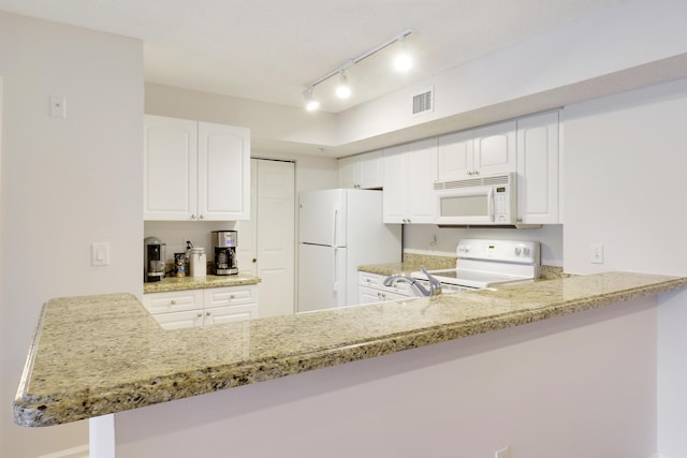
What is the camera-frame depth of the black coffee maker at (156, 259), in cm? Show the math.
Edges: (154, 236), (154, 281)
Physical size parallel to the image plane ~ 35.0 cm
Size in the image = 281 - 236 = 45 px
Focal length ~ 410 px
Distance from the camera = focal length * physical size / size in the image = 410 * 35.0 / 45 = 318.9 cm
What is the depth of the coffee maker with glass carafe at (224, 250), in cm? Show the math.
Edges: (224, 230), (225, 275)
Physical size parallel to the image plane ~ 39.5 cm
Size in the image = sqrt((225 - 224)**2 + (275 - 230)**2) = 45 px
Distance from the camera = focal length * physical size / size in the image = 410 * 39.5 / 45 = 359.9 cm
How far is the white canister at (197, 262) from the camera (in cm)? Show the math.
Edges: (197, 247), (198, 277)
Physical size parallel to the image plane ~ 25.8 cm
Size in the image = sqrt((198 - 197)**2 + (277 - 247)**2) = 30 px
Distance from the camera = focal length * physical size / size in the image = 410 * 25.8 / 30 = 352.6 cm
